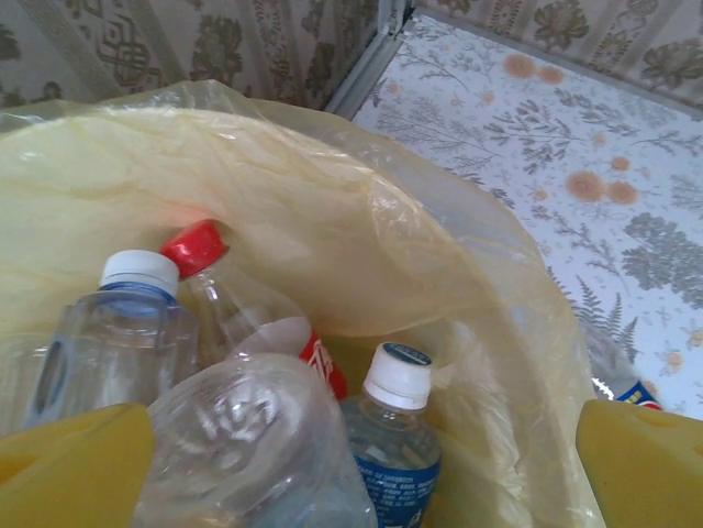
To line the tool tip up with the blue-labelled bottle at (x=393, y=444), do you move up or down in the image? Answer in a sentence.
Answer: Judging by the wrist camera, the tool tip reaches alignment with the blue-labelled bottle at (x=393, y=444) by moving down.
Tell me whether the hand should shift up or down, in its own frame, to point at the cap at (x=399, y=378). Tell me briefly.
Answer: Shift down.
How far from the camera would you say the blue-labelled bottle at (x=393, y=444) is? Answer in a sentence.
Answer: By my estimate, the blue-labelled bottle at (x=393, y=444) is 0.186 m from the camera.
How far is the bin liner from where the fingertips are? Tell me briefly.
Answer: Distance from the fingertips to the bin liner: 0.080 m.
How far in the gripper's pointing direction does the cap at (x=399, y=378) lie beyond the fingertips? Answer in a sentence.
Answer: Only counting the approach direction, the cap at (x=399, y=378) is forward of the fingertip plane by 0.081 m.
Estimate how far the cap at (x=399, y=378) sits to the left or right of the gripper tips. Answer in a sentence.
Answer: The left/right gap between the gripper fingers and the cap at (x=399, y=378) measures 0.018 m to the right.
